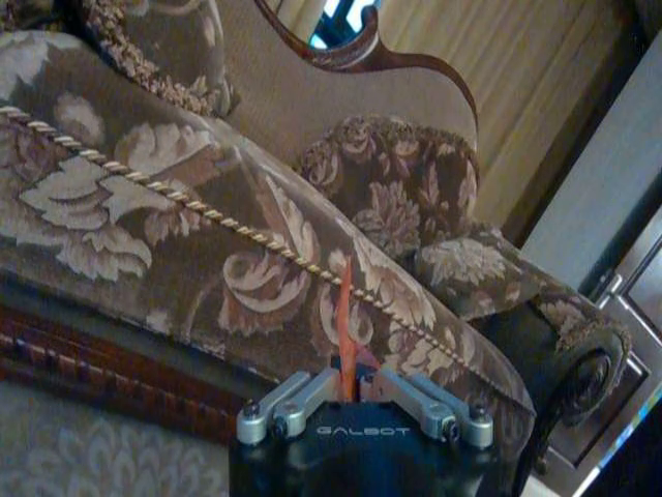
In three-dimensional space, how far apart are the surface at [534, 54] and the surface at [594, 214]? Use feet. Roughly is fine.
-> 3 ft
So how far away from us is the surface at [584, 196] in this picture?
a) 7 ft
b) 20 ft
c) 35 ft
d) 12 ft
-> a
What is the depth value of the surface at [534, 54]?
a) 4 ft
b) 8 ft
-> b
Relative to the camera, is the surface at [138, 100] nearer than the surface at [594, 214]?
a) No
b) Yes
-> b
